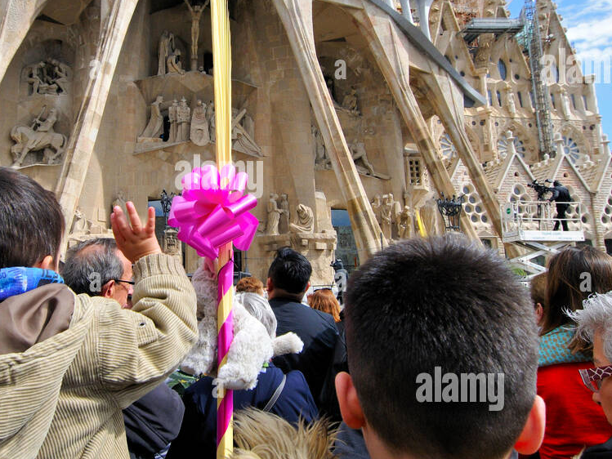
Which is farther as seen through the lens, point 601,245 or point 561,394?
point 601,245

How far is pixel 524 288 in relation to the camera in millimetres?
1064

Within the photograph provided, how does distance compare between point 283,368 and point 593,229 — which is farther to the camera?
point 593,229

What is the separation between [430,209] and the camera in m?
17.5

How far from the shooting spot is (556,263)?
2350 mm

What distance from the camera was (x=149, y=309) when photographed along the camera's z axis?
1196 millimetres

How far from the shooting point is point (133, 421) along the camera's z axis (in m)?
1.46

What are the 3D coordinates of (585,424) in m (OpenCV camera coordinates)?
(0.84, 0.60, 1.87)

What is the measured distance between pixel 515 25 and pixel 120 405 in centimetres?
3725

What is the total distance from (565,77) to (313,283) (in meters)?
28.3

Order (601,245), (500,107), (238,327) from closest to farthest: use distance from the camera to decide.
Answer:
(238,327) < (601,245) < (500,107)

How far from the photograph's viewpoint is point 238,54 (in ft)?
55.1

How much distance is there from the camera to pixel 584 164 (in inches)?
1219

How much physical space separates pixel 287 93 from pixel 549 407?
48.9 ft

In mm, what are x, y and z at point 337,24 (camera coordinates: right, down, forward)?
(851, -6031, 16368)

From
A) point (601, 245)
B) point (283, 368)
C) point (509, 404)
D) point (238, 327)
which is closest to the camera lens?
point (509, 404)

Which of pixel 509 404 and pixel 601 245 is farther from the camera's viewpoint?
pixel 601 245

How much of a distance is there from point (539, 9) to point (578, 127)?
8025 mm

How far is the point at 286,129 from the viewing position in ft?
52.0

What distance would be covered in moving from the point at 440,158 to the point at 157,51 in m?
8.72

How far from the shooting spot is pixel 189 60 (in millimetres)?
16132

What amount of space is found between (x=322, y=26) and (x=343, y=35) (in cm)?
76

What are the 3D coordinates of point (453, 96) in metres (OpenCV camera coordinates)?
(4.27, -3.96, 17.21)
